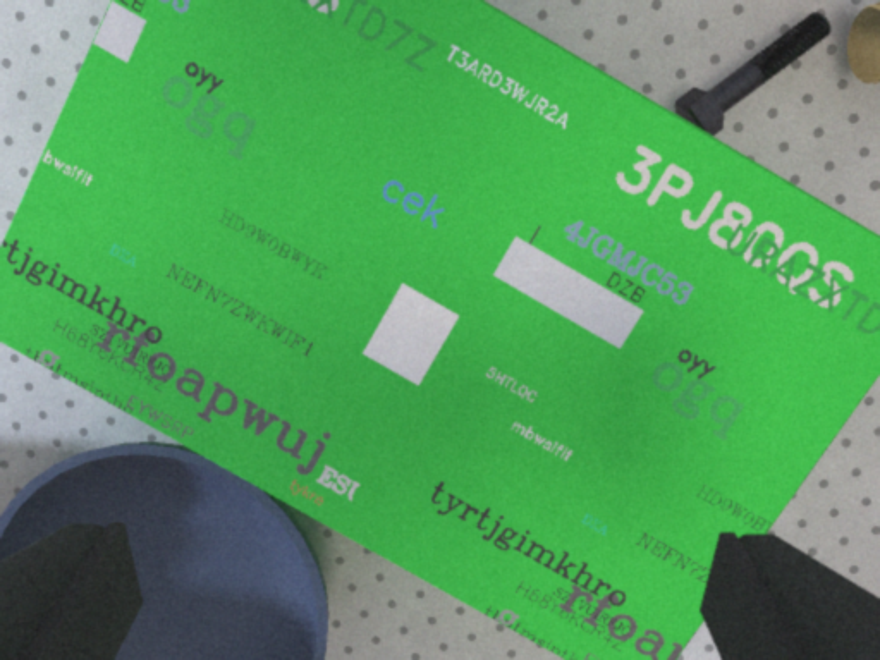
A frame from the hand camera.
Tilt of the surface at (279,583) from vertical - 67°
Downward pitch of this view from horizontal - 81°
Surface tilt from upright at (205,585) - 90°
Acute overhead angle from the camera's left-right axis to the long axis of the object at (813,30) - 37°
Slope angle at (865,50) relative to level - 90°
